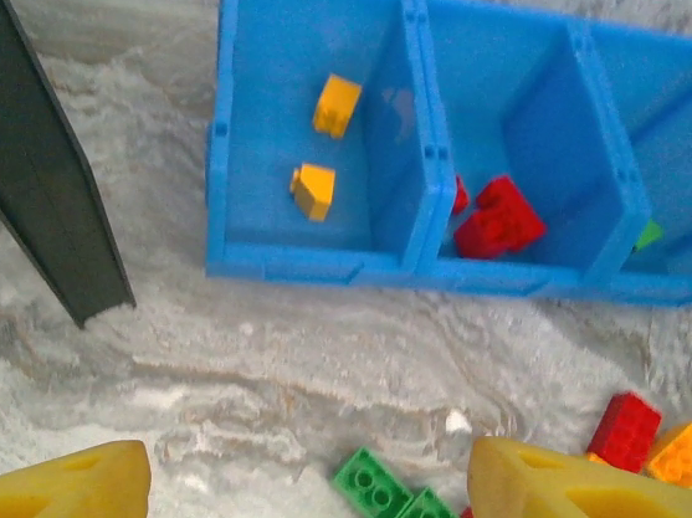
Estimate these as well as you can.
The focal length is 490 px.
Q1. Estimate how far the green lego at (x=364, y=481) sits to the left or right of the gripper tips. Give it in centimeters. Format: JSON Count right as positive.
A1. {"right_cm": 4.1}

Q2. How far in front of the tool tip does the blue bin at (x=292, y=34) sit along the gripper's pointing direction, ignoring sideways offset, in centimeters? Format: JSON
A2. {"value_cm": 41.4}

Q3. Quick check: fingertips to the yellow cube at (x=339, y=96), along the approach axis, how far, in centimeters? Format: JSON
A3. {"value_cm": 40.6}

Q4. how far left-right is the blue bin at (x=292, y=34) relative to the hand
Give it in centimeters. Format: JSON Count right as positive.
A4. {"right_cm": -1.3}

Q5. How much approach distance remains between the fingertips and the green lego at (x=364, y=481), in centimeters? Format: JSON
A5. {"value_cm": 17.4}

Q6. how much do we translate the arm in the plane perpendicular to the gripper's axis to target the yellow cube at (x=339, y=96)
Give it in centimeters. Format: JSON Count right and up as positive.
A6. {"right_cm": 3.0, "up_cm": 3.4}

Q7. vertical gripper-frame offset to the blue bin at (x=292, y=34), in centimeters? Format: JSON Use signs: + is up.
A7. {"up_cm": 8.5}

